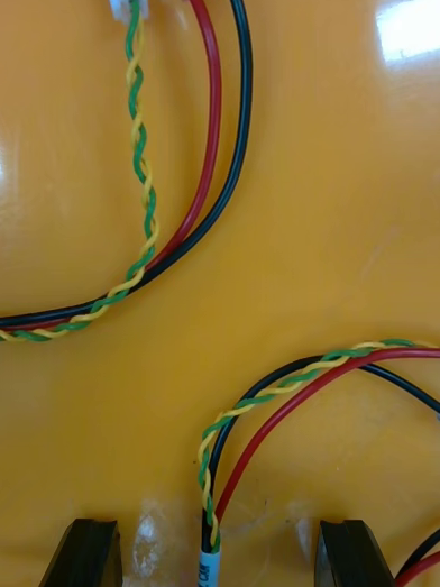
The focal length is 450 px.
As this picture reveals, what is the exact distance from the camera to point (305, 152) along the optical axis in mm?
81

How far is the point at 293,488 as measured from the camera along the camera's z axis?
9.6cm

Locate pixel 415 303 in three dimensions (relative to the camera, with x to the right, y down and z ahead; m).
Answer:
(0.039, 0.002, 0.087)

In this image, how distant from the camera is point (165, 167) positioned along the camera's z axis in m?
0.081

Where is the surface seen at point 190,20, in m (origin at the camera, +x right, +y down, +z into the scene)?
(-0.005, -0.045, 0.075)

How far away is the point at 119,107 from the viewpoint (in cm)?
7.9

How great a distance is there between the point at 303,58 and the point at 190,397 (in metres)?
0.066

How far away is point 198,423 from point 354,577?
1.67 inches

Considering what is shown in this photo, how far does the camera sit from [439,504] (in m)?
0.098

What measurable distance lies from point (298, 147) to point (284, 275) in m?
0.023

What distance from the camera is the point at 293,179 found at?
0.082 metres

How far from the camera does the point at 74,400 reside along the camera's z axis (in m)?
0.090

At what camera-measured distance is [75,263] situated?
8.4 centimetres

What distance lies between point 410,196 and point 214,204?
3.6 cm

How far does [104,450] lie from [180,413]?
0.019m

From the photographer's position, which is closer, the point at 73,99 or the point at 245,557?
the point at 73,99

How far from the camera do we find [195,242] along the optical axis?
0.268 feet

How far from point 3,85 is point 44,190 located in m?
0.018

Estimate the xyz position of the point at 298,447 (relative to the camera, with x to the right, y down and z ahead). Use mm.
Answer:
(17, 33, 94)
